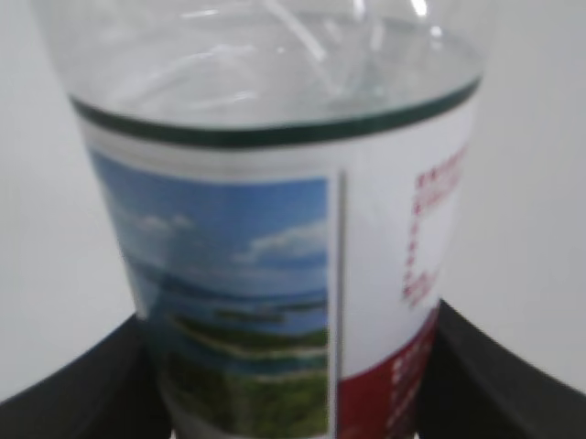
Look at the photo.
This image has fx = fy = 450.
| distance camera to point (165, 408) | 9.7 centimeters. |
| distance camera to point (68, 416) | 6.3 centimeters. |
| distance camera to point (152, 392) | 9.0 centimeters. |
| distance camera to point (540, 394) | 6.9 centimeters. |
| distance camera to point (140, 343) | 8.5 centimeters. |
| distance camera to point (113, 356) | 8.1 centimeters. |
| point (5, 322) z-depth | 27.4 centimeters. |
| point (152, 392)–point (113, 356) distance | 1.4 centimeters. |
